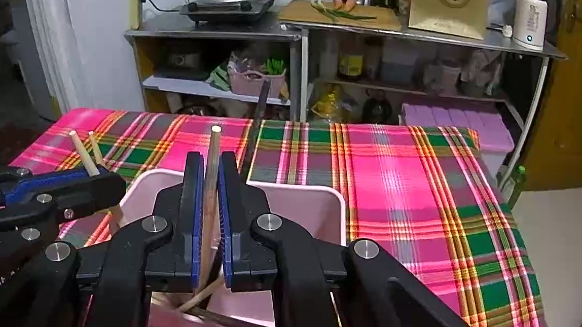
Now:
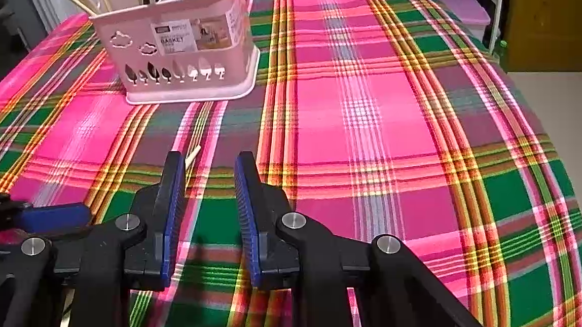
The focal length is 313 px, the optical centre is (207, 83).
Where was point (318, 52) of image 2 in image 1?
hidden
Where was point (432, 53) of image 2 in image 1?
[491, 311]
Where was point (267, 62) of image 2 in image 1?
hidden
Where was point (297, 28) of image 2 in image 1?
hidden
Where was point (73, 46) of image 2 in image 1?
hidden
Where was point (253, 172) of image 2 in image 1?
on the gripper
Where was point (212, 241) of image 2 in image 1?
out of view
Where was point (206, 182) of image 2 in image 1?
out of view
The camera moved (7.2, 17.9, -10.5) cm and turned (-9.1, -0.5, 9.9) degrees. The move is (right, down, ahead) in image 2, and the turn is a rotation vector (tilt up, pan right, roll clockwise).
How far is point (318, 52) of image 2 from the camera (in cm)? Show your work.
Same point in image 1: hidden, so can't triangulate
Depth ≈ 33.0 cm
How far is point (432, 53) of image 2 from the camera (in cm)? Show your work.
Same point in image 1: (491, 311)
Lens distortion: too large to triangulate
Depth ≈ 26.8 cm
